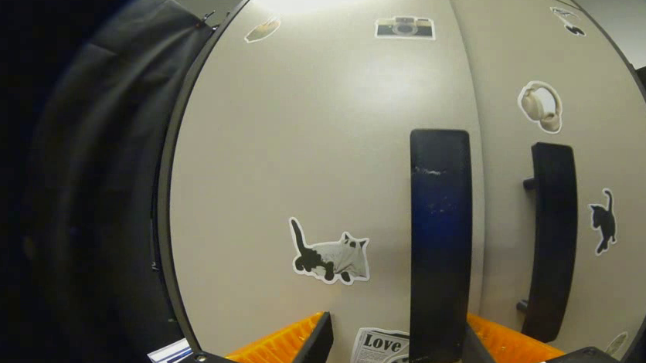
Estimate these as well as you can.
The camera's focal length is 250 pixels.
Is it the case that the surface at column 284, row 304 is closer to the camera than the surface at column 195, row 299?
Yep.
How much distance separates the camera from the surface at column 311, row 340?
About 10.5 cm.
Please tell me the depth of the surface at column 382, row 327 as seen from the camera.
About 13.6 cm.
Depth of the surface at column 302, row 76 from the viewer?
About 19.0 cm.
